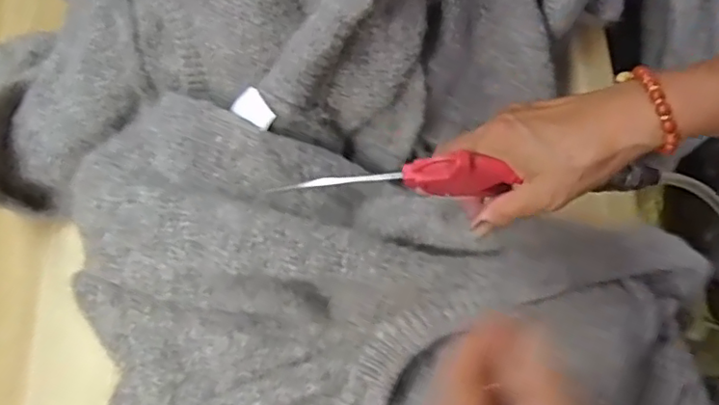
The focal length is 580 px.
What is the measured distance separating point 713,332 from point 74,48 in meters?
1.245

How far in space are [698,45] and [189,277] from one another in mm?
672

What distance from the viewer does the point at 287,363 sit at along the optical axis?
45.8cm

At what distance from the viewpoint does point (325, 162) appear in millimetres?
474

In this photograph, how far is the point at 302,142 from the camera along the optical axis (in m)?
0.463

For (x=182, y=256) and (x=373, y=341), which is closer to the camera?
(x=182, y=256)

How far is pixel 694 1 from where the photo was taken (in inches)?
28.21

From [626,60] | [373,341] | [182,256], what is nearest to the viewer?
[182,256]

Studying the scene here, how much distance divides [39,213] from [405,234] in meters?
0.326

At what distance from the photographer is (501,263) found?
1.577ft

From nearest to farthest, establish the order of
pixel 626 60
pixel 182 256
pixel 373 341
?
pixel 182 256
pixel 373 341
pixel 626 60

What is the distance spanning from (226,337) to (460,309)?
0.604ft

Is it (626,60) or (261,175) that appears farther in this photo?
(626,60)

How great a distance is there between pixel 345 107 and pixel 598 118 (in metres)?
0.202

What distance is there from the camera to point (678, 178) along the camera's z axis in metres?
0.419

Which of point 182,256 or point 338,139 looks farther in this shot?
point 338,139

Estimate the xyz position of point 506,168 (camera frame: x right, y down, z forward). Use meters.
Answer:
(0.095, -0.022, 0.375)

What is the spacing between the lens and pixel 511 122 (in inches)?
14.41

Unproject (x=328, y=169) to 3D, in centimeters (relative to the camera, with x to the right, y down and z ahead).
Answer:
(-2.5, -2.7, 47.3)

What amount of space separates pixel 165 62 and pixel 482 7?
0.279m

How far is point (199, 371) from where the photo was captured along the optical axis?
450mm

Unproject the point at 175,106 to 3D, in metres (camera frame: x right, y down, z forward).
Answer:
(-0.144, -0.075, 0.458)

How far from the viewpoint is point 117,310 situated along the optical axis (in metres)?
0.456
